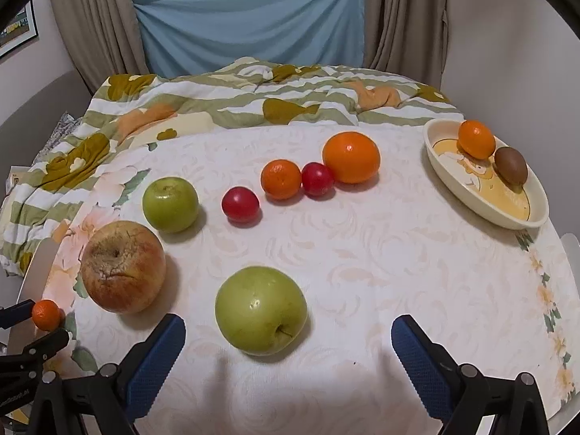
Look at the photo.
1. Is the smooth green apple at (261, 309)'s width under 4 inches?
Yes
